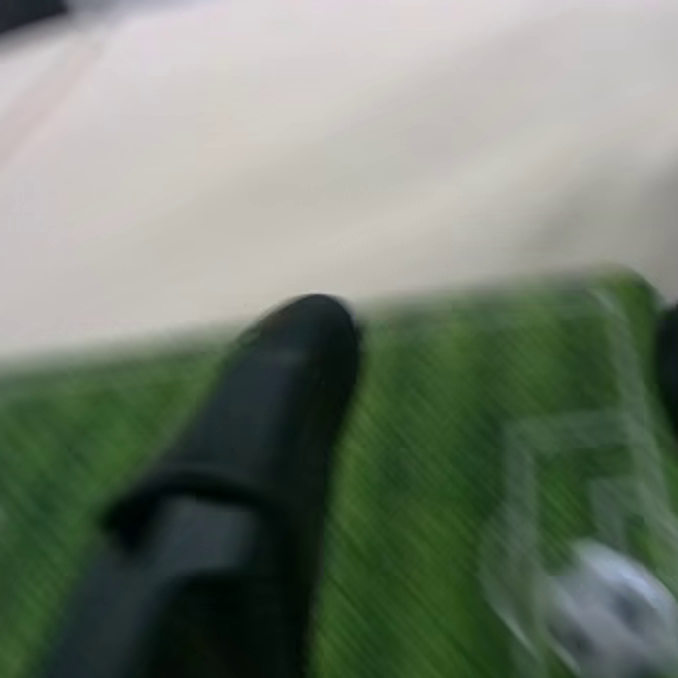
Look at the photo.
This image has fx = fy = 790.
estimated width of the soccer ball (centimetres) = 3.0
